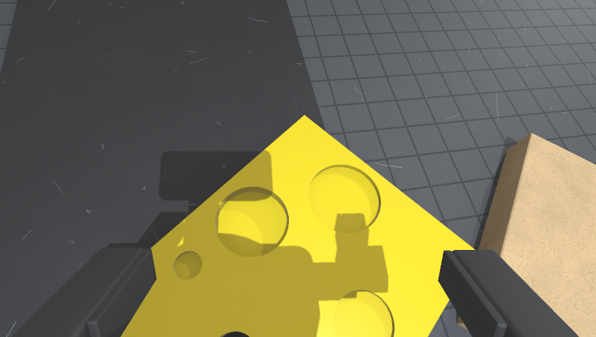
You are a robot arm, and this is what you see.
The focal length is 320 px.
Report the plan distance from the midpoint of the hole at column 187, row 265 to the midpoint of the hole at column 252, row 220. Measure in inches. 1.8 inches
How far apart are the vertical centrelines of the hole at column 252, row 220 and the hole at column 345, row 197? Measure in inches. 2.5 inches
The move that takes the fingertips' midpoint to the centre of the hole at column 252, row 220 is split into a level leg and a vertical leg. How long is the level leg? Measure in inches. 1.9 inches
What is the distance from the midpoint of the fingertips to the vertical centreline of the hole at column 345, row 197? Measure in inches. 3.0 inches
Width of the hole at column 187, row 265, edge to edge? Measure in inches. 0.6 inches
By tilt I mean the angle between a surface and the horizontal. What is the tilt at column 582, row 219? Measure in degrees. 0 deg
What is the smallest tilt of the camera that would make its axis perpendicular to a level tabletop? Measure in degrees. 28 deg
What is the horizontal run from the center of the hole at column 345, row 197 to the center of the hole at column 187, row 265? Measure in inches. 4.2 inches
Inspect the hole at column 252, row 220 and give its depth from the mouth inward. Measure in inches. 0.4 inches
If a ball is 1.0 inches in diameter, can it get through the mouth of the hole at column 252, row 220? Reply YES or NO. YES
